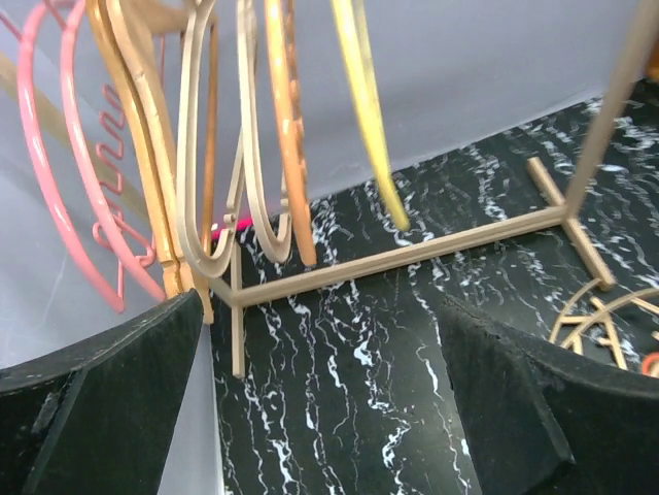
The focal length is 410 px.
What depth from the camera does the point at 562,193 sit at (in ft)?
2.32

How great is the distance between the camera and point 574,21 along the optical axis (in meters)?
0.68

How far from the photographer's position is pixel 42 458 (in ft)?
0.22

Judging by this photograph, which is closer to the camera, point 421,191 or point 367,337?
point 367,337

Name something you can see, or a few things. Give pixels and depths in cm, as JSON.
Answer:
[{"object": "rack", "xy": [411, 254], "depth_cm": 69.1}]

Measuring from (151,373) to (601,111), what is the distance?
1.919ft

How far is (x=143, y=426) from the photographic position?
103 mm

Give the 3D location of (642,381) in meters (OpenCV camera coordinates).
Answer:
(0.058, 0.024, 0.073)

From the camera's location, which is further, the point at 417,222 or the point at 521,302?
the point at 417,222

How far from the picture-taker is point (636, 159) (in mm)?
705

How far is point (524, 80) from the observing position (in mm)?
750

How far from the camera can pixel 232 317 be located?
0.72 m

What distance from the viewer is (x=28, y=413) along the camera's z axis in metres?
0.06

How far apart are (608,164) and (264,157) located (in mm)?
625

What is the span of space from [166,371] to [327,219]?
2.319 feet

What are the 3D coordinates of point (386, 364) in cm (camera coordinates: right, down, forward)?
(10.1, 17.8, 63.0)

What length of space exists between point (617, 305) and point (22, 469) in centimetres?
67.8

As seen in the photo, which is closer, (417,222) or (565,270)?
(565,270)
